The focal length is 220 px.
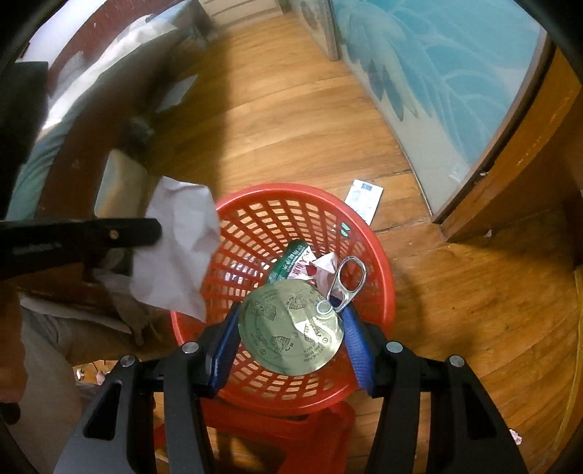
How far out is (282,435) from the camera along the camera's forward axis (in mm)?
285

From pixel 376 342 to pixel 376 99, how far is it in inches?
26.42

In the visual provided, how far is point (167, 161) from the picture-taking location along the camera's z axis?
2.310 feet

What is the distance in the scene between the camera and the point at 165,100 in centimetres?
88.2

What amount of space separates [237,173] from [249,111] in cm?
26.8

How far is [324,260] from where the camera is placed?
1.131 feet

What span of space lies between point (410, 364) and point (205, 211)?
0.14 meters

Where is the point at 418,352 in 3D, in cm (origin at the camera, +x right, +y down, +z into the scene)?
(26.3, 20.9, 37.3)

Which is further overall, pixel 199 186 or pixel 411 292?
pixel 411 292

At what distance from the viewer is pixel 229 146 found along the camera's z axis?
63.0cm

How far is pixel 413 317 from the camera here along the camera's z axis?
0.40m

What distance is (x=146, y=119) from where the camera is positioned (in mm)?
880

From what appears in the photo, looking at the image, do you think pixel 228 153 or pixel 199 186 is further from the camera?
pixel 228 153

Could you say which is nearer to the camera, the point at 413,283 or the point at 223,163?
the point at 413,283

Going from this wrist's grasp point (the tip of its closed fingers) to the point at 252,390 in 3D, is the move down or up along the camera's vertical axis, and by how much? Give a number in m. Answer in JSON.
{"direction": "down", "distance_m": 0.143}

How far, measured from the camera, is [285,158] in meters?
0.56

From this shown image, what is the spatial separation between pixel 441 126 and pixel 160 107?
1269 mm

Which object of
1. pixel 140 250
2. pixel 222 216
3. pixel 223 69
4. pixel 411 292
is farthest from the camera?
pixel 223 69

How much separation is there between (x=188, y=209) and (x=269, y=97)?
718mm

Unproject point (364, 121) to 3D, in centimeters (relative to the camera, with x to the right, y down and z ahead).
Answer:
(20.5, -36.3, 53.1)

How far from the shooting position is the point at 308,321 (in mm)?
113

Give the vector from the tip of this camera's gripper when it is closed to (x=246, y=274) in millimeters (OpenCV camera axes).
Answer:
(-83, 6, 272)

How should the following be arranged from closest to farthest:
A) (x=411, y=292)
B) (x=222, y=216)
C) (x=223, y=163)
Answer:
(x=222, y=216) < (x=411, y=292) < (x=223, y=163)

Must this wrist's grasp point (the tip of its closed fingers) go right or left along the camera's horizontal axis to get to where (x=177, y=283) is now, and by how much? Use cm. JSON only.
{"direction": "left", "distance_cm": 7.9}

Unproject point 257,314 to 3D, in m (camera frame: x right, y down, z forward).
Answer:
(-0.018, 0.035, 0.117)

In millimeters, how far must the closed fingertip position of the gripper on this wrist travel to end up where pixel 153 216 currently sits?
114

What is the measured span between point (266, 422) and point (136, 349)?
0.46 meters
